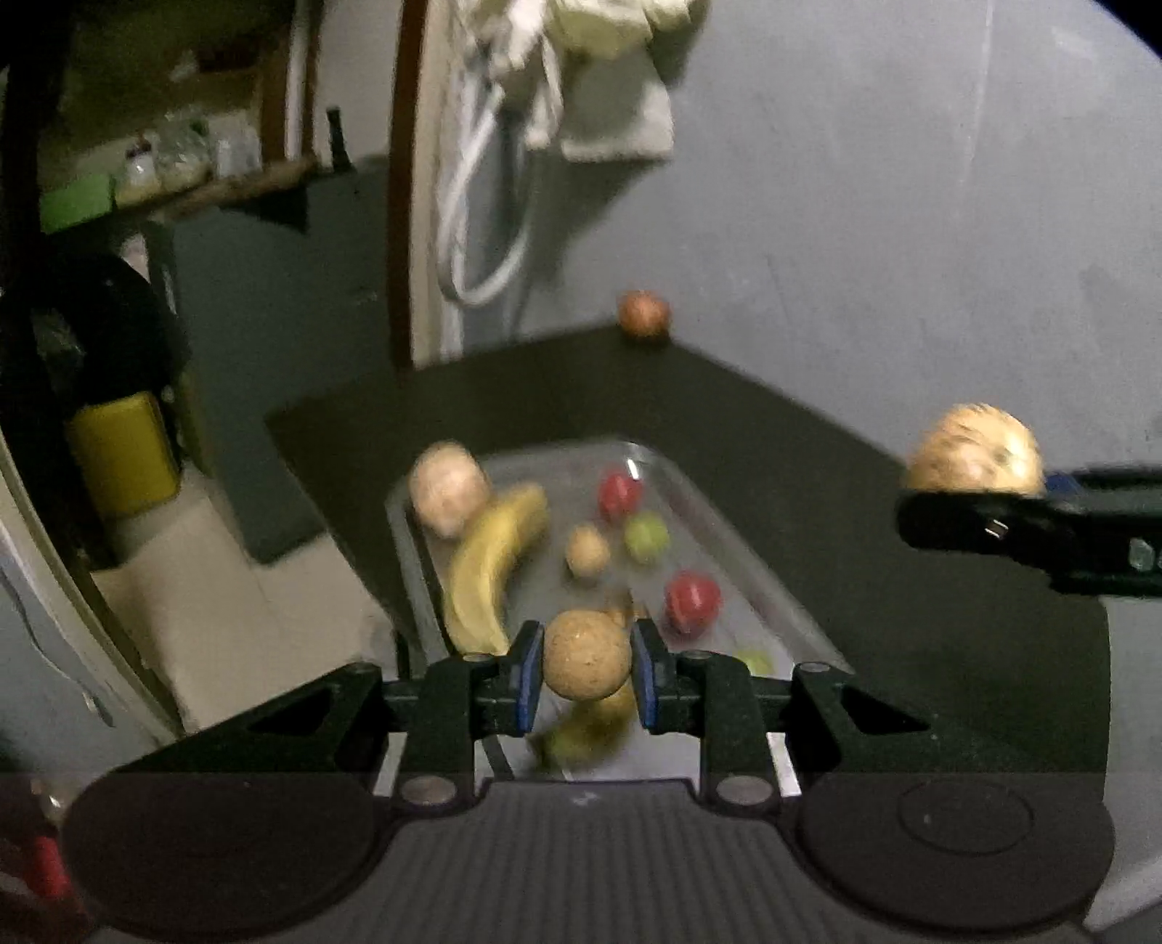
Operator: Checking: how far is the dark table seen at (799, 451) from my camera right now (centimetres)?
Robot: 48.1 centimetres
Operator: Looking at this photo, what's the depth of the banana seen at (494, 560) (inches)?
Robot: 10.9 inches
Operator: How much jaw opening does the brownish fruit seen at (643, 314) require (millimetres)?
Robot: 64 millimetres
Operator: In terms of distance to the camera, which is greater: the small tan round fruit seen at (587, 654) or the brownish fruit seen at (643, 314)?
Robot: The brownish fruit
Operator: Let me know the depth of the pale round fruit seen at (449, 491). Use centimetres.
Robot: 30.4 centimetres
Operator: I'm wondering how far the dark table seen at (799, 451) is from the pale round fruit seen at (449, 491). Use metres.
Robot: 0.334 metres
